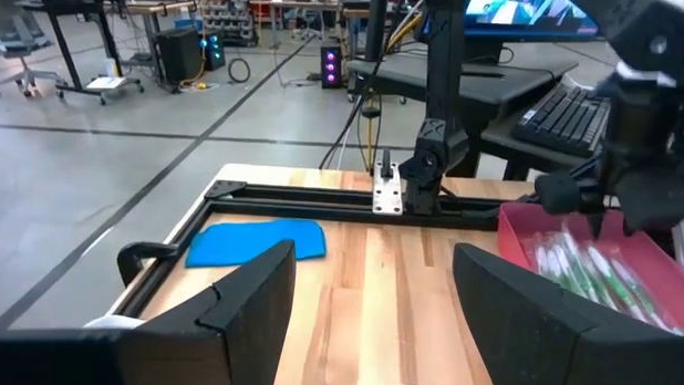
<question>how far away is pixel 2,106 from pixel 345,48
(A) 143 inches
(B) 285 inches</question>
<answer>(A)</answer>
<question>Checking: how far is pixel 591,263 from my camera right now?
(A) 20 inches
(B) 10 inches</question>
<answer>(A)</answer>
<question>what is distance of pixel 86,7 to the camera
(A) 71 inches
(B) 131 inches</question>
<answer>(B)</answer>
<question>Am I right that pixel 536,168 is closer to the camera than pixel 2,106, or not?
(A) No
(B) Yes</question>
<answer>(B)</answer>
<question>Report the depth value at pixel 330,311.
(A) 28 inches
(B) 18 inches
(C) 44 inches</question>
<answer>(B)</answer>
